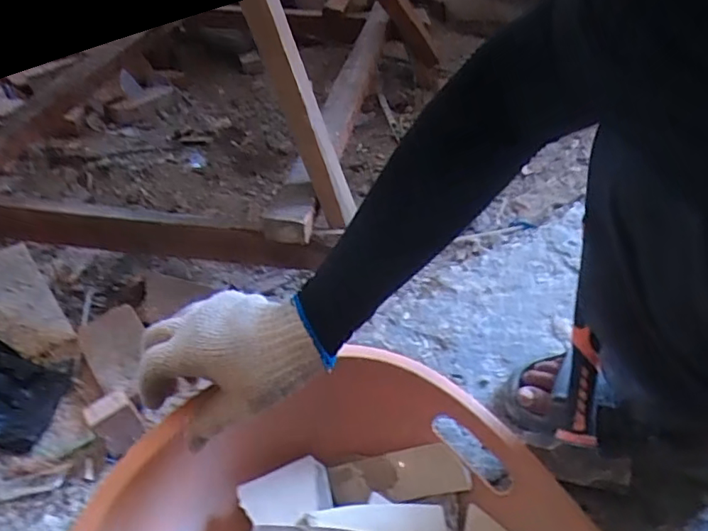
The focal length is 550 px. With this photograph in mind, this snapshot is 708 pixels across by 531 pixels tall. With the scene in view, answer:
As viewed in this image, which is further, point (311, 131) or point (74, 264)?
point (74, 264)

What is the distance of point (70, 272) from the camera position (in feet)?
3.331

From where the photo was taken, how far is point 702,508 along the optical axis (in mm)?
548

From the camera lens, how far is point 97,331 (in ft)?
2.728

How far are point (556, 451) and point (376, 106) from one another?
1.037 m

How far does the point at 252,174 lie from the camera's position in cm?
124.4

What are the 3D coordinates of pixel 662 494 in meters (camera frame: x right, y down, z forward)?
(0.312, 0.231, 0.562)

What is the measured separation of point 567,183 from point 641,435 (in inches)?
26.29

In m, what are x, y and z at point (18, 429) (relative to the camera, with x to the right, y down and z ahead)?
(-0.455, 0.223, 0.748)

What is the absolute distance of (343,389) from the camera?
531 mm

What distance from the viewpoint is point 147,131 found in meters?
1.403

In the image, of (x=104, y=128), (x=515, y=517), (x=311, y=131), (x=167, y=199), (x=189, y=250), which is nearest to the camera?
(x=515, y=517)

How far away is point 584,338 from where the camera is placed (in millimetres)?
567

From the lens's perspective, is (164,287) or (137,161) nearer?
(164,287)

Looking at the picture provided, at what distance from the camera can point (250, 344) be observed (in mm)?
423

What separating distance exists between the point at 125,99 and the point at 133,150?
0.728 feet

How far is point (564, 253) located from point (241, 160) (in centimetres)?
76.0

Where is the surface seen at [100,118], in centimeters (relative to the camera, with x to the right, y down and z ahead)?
(-64.9, -37.5, 141.2)

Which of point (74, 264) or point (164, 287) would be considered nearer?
point (164, 287)

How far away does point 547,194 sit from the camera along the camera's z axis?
1.093 m

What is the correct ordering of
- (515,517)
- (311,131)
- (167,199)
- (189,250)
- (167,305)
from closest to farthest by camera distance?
(515,517)
(311,131)
(189,250)
(167,305)
(167,199)

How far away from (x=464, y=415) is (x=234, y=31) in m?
1.289

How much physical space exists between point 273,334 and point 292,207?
0.348 m
